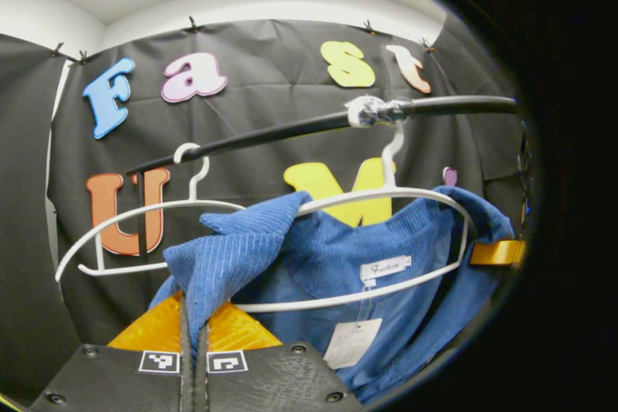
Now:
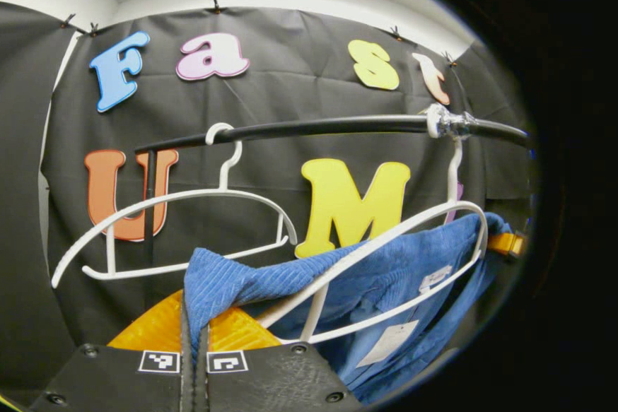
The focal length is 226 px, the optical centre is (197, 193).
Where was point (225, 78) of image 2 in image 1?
[206, 97]
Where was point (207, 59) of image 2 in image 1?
[188, 80]
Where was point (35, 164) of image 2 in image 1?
[41, 190]
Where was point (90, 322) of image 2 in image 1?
[101, 333]
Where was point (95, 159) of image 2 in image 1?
[95, 183]
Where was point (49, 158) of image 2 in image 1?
[54, 184]
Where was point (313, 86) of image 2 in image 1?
[289, 94]
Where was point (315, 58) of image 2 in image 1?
[290, 66]
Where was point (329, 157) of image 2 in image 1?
[310, 161]
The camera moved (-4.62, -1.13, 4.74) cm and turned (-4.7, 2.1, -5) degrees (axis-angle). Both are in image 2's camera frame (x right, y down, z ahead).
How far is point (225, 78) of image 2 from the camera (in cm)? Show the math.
Match in image 1: (206, 97)
Lens distortion: too large to triangulate
Estimated depth ≈ 57.7 cm
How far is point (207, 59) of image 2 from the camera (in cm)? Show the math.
Match in image 1: (188, 80)
Lens distortion: too large to triangulate
Estimated depth ≈ 59.3 cm
